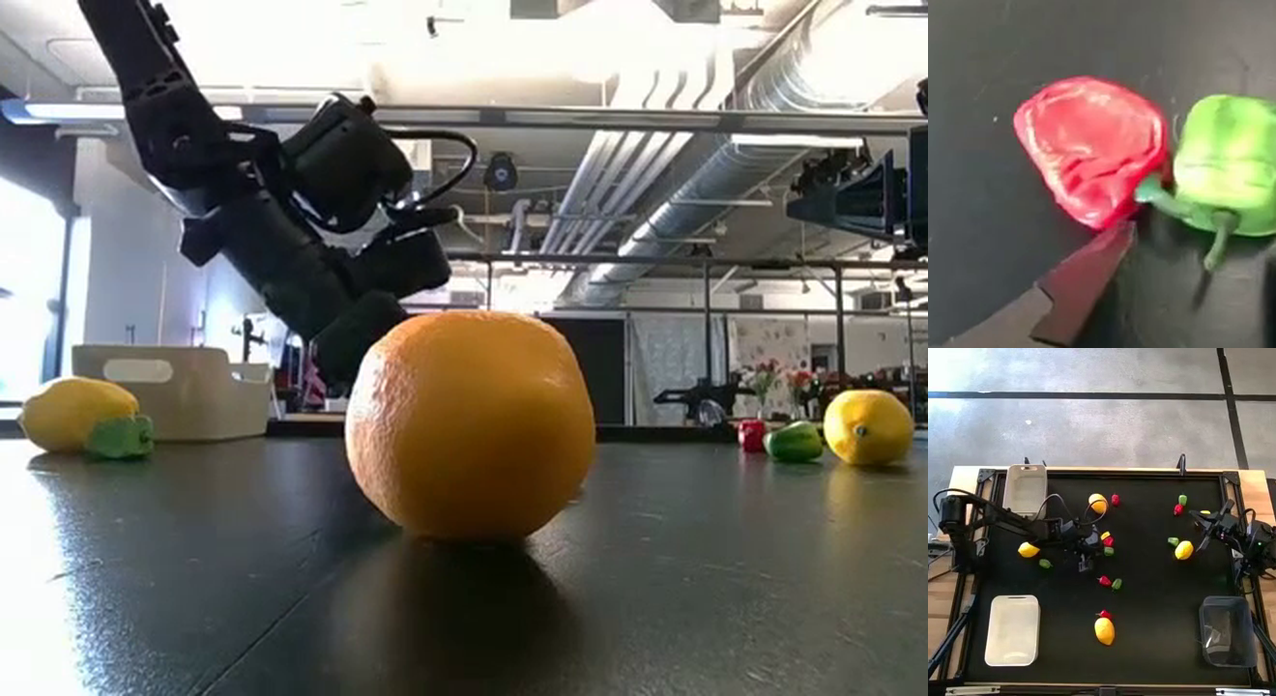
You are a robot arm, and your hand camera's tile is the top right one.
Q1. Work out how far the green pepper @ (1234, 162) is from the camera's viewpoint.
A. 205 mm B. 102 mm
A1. B

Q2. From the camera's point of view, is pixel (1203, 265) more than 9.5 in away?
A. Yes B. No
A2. B

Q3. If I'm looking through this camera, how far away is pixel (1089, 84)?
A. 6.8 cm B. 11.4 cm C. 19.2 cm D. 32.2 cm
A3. B

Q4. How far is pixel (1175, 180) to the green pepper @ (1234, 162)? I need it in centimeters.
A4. 1.4 cm

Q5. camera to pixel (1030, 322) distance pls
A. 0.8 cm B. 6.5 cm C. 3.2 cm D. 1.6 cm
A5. B

